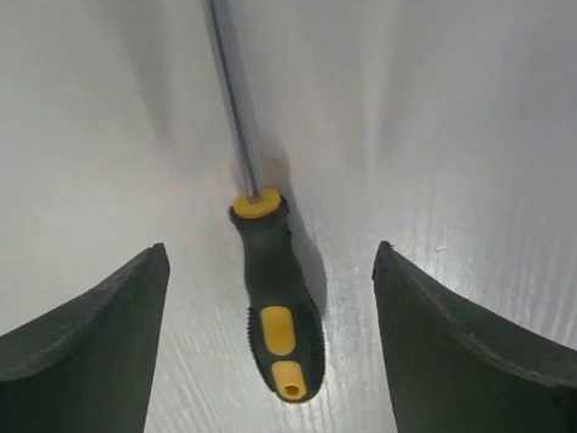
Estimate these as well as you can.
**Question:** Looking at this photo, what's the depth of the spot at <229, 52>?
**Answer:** 14.0 cm.

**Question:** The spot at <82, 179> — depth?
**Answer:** 16.7 cm.

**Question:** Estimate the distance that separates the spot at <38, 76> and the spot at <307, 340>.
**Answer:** 11.7 cm.

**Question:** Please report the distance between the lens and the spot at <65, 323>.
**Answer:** 9.0 cm.

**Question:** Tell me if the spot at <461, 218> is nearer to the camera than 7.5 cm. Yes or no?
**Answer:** No.

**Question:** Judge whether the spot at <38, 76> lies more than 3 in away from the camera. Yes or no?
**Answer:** Yes.

